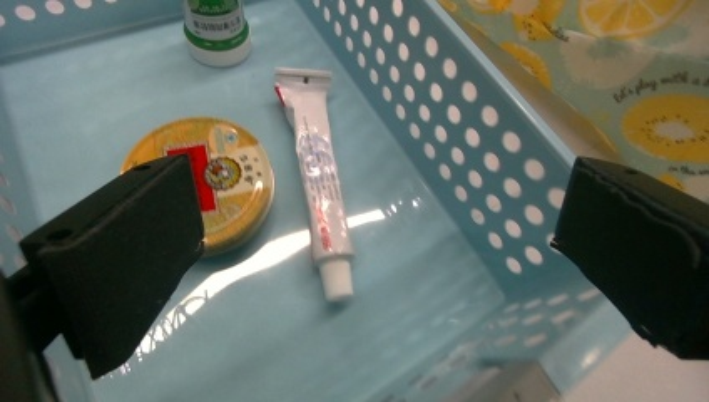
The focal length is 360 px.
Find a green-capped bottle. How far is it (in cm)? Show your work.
Location: (214, 29)
Edges: (184, 33), (249, 33)
Apparent size = 249 − 184 = 65 px
True size ≈ 3.8 cm
Depth = focal length × true size ÷ apparent size = 360 × 3.8 ÷ 65 = 21.0 cm
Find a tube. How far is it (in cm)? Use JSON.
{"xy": [318, 183], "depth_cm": 18.6}
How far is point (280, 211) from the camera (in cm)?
19.5
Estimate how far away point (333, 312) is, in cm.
17.8
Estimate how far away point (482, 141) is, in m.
0.167
